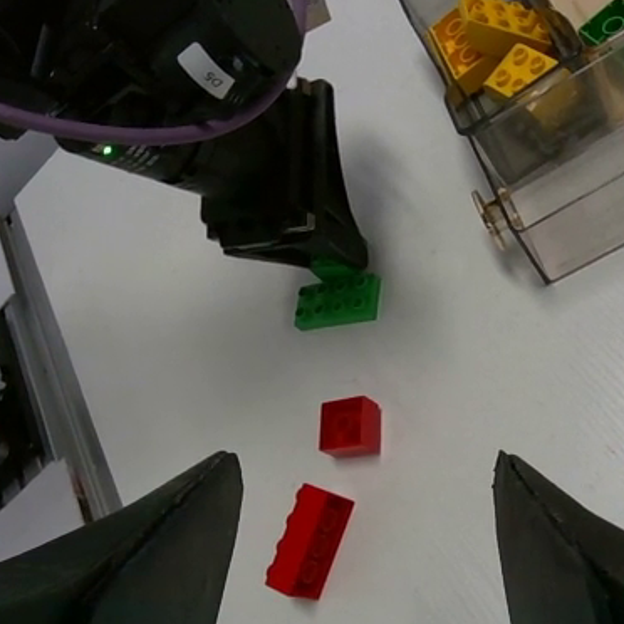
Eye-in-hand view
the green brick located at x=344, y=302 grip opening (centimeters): 3.2
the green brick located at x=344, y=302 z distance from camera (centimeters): 45.4
